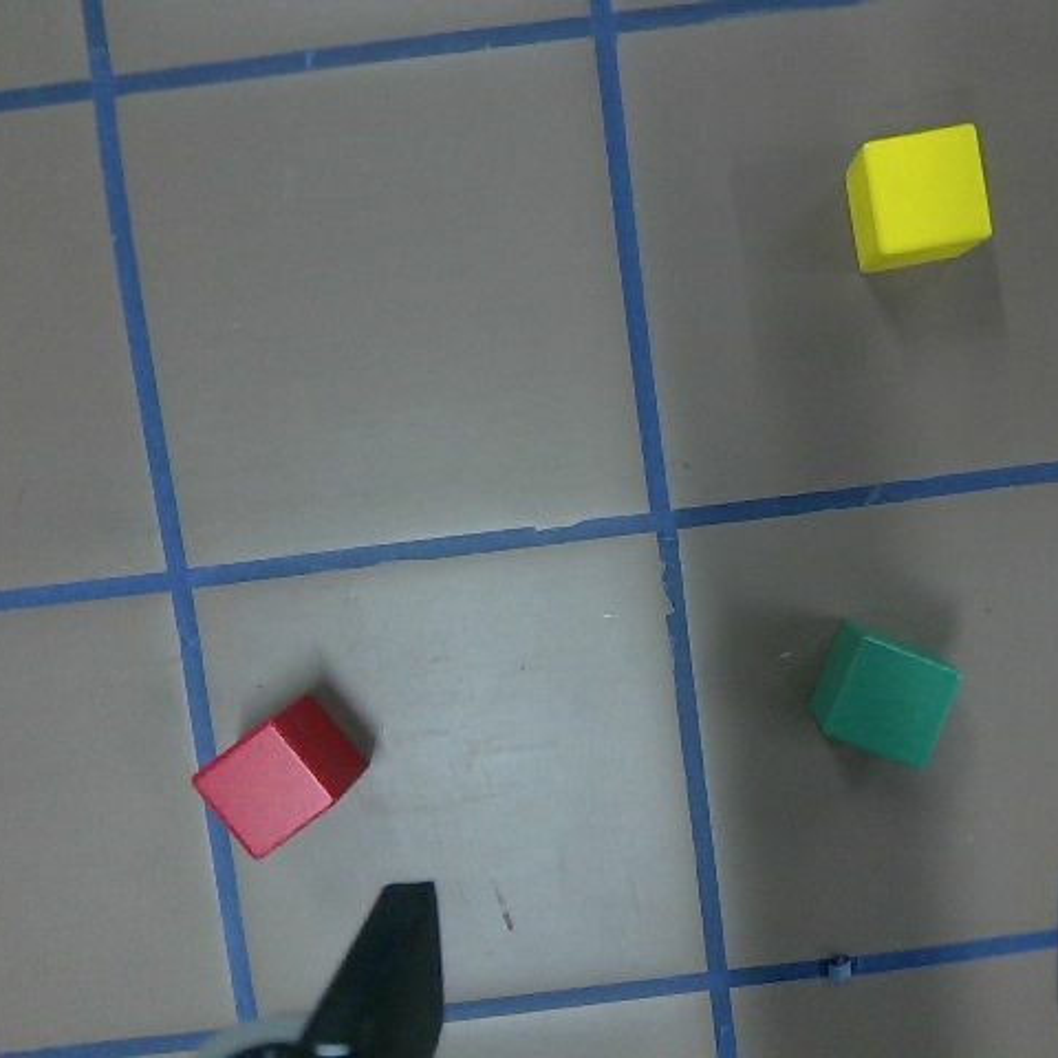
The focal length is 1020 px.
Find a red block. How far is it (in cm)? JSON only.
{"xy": [287, 772], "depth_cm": 45.8}
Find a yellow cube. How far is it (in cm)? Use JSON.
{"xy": [918, 203], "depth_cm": 44.0}
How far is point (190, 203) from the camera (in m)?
0.48
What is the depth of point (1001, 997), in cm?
52.5
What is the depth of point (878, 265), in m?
0.47
